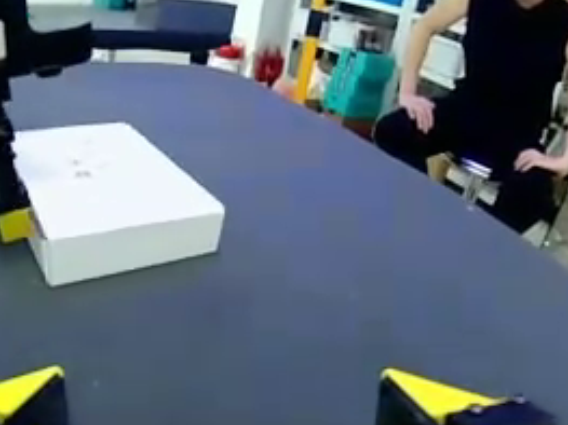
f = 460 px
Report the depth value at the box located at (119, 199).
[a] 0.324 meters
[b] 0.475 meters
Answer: [a] 0.324 meters
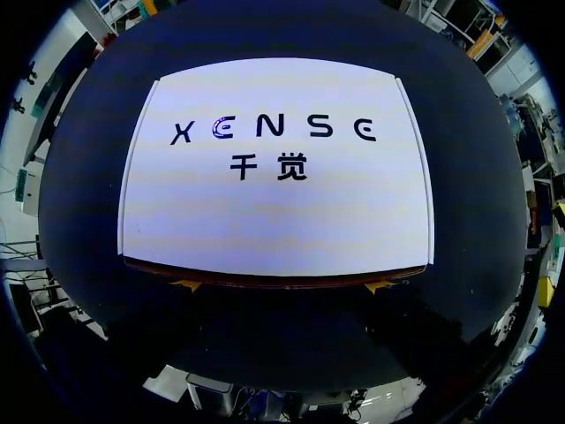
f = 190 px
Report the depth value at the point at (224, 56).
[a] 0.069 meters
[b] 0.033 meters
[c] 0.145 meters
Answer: [c] 0.145 meters
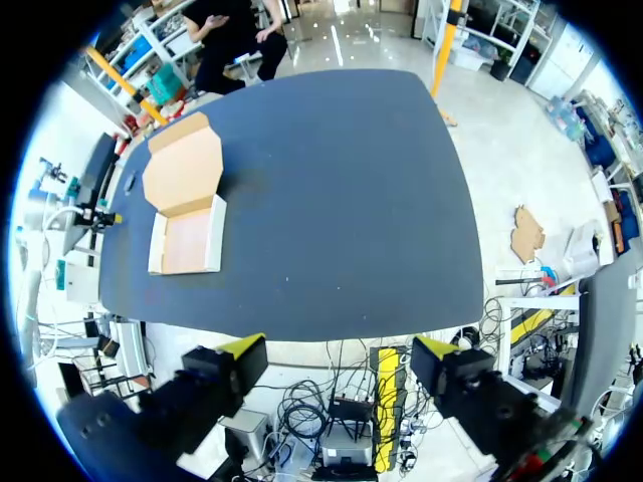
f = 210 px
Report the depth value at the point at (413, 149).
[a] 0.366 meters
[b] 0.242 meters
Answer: [a] 0.366 meters
